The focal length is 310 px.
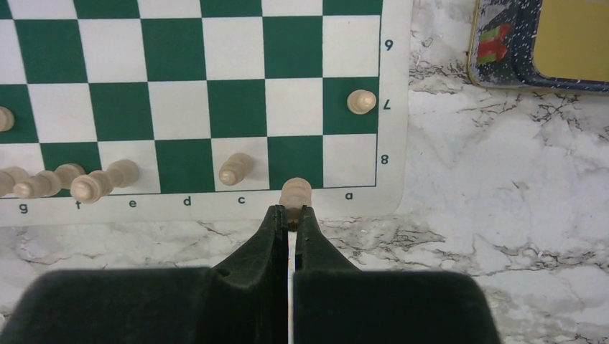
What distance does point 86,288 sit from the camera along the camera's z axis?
0.109ft

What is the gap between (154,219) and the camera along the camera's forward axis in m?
0.216

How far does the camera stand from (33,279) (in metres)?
0.222

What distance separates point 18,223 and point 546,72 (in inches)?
13.16

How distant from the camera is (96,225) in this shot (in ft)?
0.708

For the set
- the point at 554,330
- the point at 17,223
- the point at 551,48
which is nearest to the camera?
the point at 551,48

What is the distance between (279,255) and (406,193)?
154mm

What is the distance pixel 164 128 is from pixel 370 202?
0.148 metres

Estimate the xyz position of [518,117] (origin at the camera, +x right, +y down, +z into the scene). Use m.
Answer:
(0.147, -0.039, 0.214)

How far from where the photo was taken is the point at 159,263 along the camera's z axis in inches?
8.84

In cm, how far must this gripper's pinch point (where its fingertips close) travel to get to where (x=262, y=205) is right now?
7.3

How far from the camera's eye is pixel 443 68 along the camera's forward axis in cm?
20.4

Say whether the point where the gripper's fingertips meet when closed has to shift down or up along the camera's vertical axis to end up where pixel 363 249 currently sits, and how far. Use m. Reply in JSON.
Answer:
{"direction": "down", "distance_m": 0.036}

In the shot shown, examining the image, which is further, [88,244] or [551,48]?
[88,244]

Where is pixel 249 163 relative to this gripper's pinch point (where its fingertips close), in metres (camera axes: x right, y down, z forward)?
(-0.032, -0.026, 0.058)

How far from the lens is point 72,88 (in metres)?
0.194

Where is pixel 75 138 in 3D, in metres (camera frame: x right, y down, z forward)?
(-0.150, -0.023, 0.201)

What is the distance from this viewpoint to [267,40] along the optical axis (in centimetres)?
19.4

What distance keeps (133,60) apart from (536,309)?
1.150 ft

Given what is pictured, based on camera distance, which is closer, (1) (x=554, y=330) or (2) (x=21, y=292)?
(2) (x=21, y=292)

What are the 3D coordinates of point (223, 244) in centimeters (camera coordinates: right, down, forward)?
(-5.9, 5.1, 22.4)

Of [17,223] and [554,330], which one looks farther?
[554,330]

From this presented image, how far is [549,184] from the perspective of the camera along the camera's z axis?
0.226 m

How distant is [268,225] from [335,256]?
0.036 m

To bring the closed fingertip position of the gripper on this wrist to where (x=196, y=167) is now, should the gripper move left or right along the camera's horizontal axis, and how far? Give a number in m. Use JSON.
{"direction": "left", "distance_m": 0.069}

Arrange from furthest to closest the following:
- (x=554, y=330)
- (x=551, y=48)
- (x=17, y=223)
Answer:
1. (x=554, y=330)
2. (x=17, y=223)
3. (x=551, y=48)

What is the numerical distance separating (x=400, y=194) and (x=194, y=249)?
0.152 meters
